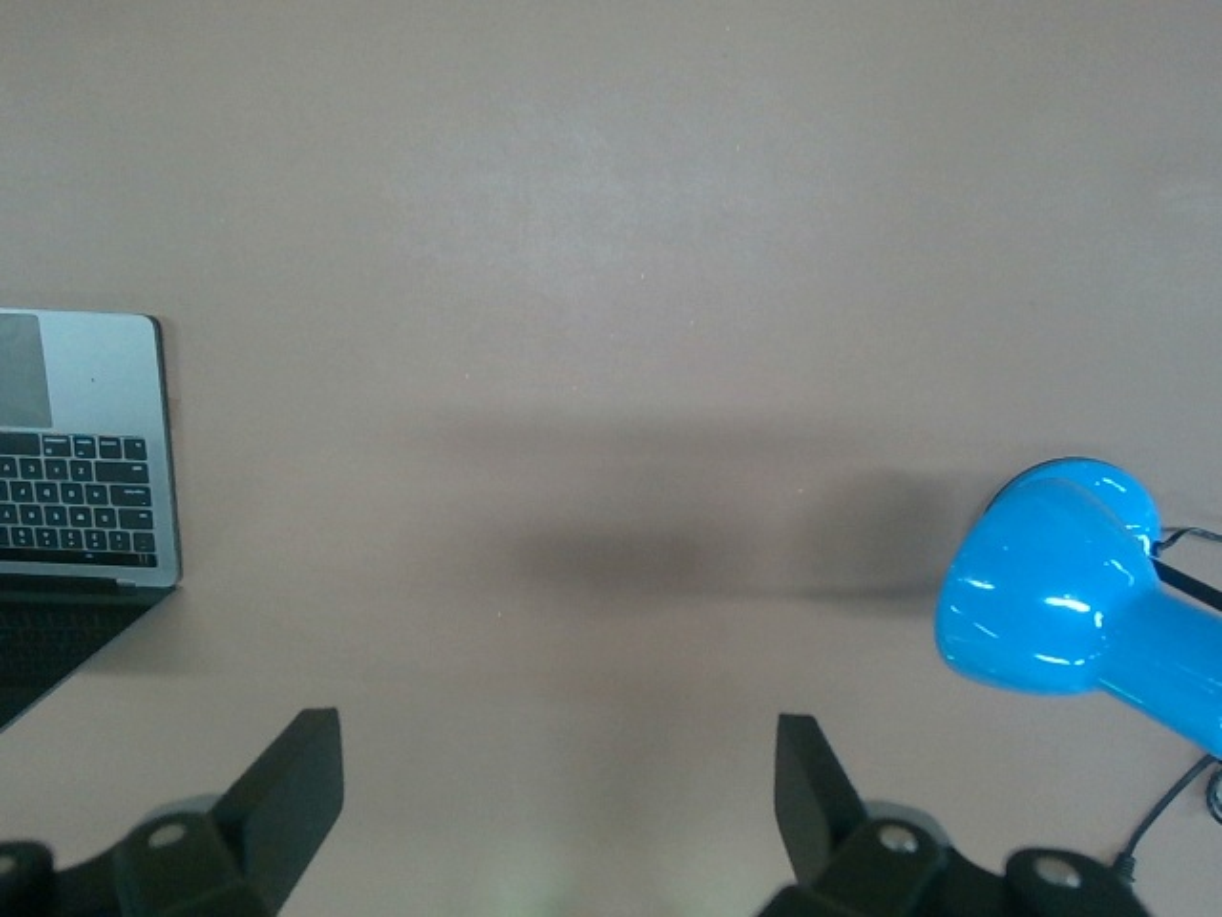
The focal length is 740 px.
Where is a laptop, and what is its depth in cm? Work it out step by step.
Position in the image: (90, 562)
Edges: (90, 314), (90, 654)
Size in pixels = 654 − 314 = 340 px
True size ≈ 24.1 cm
Distance from the camera = focal length × true size / size in pixels = 740 × 24.1 / 340 = 52.5 cm
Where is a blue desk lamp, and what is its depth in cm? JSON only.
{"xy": [1062, 602], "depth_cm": 33.1}
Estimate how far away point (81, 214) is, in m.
0.524
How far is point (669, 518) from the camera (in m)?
0.574
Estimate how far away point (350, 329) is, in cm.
54.3
